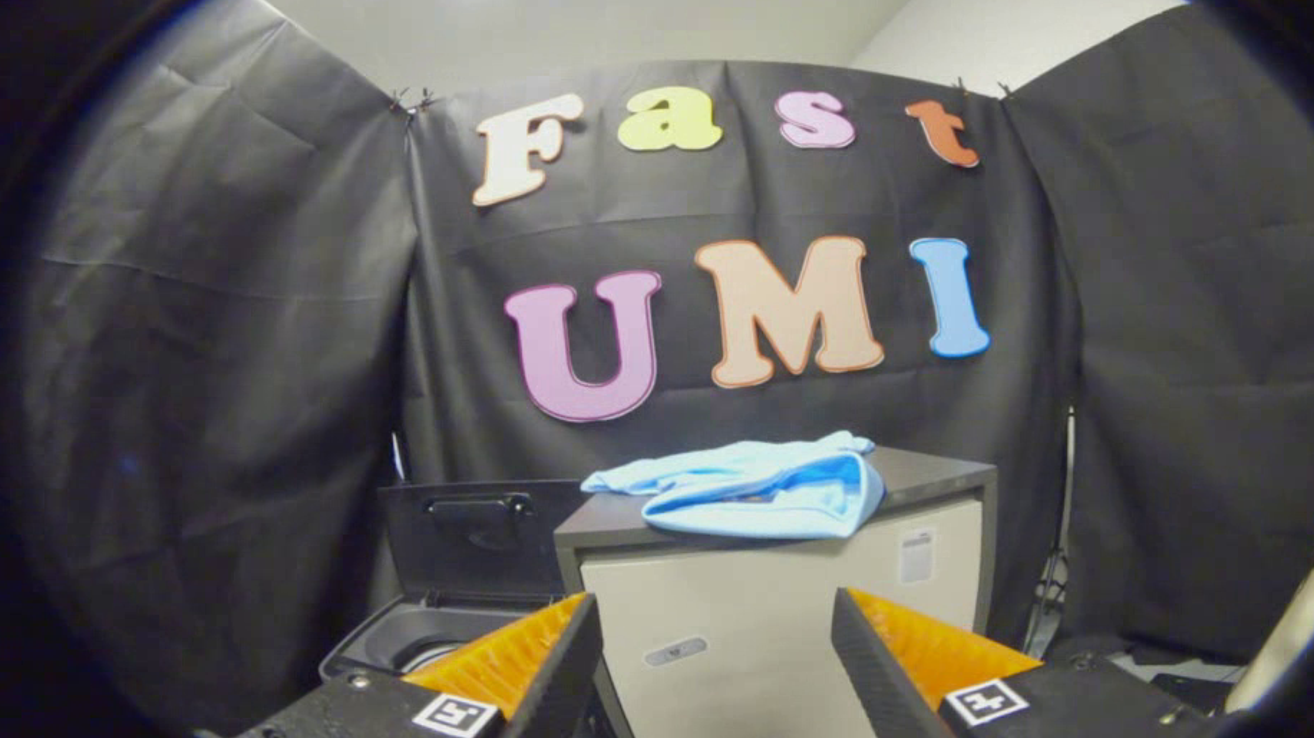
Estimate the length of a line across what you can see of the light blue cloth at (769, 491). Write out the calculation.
Actual size ≈ 18.1 cm
Edge pixels: (645, 505), (882, 480)
Size in pixels = √((882 − 645)² + (505 − 480)²) = 238 px
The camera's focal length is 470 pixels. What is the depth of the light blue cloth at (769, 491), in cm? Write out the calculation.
Depth = focal length × actual size ÷ size in pixels = 470 × 18.1 ÷ 238 = 35.7 cm
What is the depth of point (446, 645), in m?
0.510
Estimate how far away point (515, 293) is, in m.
0.788
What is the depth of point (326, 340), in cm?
57.0
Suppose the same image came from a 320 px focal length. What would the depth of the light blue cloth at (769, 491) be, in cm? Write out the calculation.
Depth = focal length × actual size ÷ size in pixels = 320 × 18.1 ÷ 238 = 24.3 cm
